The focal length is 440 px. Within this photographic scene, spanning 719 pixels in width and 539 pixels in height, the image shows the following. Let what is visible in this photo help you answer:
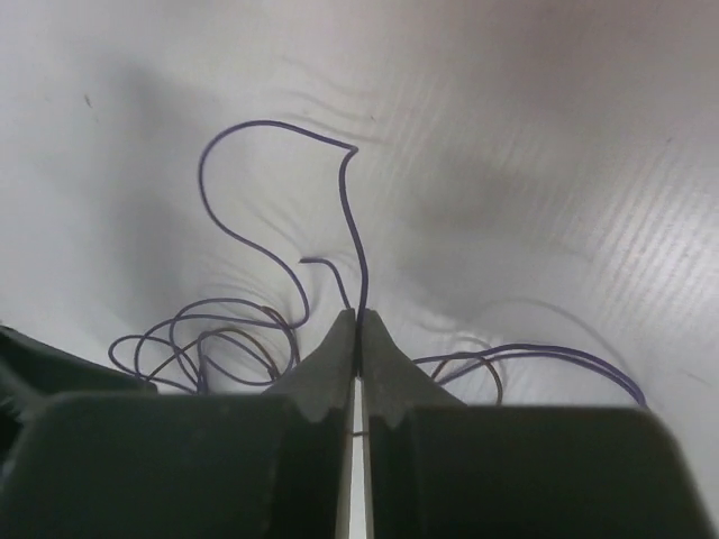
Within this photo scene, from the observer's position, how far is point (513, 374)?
0.570 feet

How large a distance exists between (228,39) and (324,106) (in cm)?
5.5

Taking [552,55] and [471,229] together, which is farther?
[471,229]

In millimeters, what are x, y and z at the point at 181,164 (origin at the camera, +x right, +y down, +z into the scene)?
(-89, -55, 216)

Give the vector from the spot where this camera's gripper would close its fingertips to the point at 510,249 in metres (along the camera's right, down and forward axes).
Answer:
(0.057, -0.027, 0.014)

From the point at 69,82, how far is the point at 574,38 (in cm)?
24.7

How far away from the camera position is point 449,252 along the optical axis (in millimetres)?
173

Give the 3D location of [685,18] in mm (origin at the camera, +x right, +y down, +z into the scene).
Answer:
(96, -76, 129)

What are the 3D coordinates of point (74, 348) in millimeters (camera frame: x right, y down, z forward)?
(-191, 49, 290)

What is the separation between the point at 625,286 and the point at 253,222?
15.6cm

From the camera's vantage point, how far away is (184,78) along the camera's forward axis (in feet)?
0.668

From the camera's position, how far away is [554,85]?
0.477 ft

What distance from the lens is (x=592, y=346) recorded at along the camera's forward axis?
0.160 metres

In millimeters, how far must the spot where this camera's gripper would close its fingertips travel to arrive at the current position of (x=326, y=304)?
54

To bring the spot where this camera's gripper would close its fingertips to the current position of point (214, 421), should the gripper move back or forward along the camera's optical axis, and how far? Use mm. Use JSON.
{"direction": "back", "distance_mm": 117}

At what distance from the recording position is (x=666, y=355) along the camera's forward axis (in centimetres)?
15.1

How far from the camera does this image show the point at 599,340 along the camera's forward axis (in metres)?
0.158

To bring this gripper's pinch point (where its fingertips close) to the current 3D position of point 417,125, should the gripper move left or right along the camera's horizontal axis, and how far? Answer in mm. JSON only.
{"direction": "right", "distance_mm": 23}

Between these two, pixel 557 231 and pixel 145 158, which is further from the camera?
pixel 145 158

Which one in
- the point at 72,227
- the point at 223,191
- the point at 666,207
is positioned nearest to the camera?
the point at 666,207

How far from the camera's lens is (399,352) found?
0.347ft

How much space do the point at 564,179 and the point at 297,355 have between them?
0.460 ft

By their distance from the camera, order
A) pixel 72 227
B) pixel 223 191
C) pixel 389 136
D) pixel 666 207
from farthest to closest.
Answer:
pixel 72 227 > pixel 223 191 > pixel 389 136 > pixel 666 207

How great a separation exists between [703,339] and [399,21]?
6.05 inches

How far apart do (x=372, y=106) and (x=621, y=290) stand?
0.114 meters

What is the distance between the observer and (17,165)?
26.8cm
